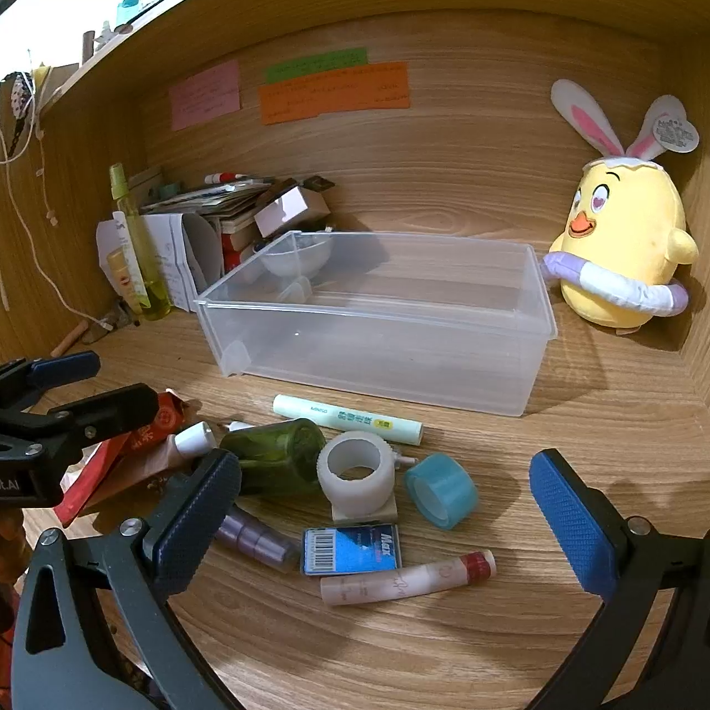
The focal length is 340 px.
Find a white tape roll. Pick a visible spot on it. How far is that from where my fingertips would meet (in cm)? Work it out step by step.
Where the fingertips would meet: pixel (386, 450), depth ≈ 12.9 cm
White tape roll: pixel (355, 498), depth ≈ 14.9 cm
Ahead = object depth - fingertip depth = 14.9 - 12.9 = 2.0 cm
Right of the fingertips ≈ -1.4 cm
Down from the fingertips ≈ 2.9 cm
Total distance = √(ahead² + right² + down²) = √(2.0² + (-1.4)² + 2.9²) = 3.8 cm
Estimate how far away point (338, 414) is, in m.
0.222
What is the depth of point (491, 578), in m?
0.140
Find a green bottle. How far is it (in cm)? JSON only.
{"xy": [277, 455], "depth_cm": 15.9}
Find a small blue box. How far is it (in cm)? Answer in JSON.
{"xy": [363, 548], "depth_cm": 15.4}
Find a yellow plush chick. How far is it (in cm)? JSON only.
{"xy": [626, 222], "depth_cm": 22.4}
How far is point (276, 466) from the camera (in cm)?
15.8
